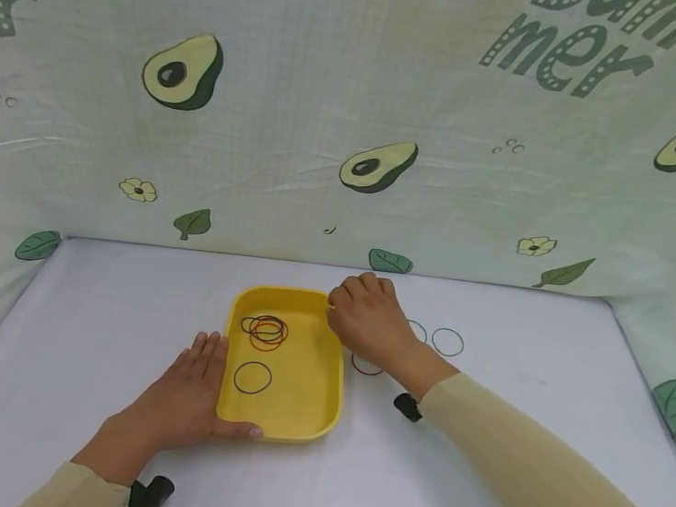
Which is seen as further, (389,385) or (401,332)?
(389,385)

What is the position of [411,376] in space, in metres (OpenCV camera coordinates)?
(0.082, 0.153, 0.477)

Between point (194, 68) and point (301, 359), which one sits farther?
point (301, 359)

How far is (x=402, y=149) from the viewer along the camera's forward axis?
1.808 ft

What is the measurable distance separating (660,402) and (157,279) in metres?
0.79

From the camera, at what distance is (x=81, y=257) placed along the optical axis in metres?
0.70

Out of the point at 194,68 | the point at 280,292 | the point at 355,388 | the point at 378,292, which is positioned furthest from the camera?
the point at 280,292

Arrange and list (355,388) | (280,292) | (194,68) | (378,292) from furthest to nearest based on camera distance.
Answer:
1. (280,292)
2. (355,388)
3. (378,292)
4. (194,68)

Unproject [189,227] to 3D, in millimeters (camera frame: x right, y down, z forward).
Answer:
(-250, -49, 694)

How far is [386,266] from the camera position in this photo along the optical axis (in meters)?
0.77

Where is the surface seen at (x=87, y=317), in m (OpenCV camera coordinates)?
(-0.387, 0.111, 0.618)

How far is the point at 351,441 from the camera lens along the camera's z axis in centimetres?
53.3

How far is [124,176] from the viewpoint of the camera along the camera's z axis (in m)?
0.60

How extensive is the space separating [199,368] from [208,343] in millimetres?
46

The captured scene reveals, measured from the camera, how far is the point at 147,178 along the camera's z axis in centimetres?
61.1

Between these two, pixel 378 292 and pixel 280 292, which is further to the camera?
pixel 280 292

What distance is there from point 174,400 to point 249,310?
238mm

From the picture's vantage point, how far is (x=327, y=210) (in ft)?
2.14

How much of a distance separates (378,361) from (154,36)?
1.522 feet

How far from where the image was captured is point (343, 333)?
516 millimetres

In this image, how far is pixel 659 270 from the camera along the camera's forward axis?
0.70 metres

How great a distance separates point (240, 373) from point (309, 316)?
148mm

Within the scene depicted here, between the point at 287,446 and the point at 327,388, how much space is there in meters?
0.10
